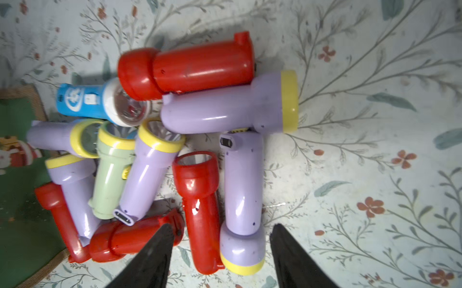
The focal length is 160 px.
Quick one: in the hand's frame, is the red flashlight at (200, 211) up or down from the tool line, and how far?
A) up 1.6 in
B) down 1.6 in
B
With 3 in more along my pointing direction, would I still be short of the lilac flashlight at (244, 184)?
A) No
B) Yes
A
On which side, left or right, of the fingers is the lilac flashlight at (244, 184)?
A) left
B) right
B
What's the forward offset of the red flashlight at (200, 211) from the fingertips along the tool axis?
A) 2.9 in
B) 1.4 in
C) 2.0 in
C
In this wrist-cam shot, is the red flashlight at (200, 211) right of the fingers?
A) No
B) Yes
A
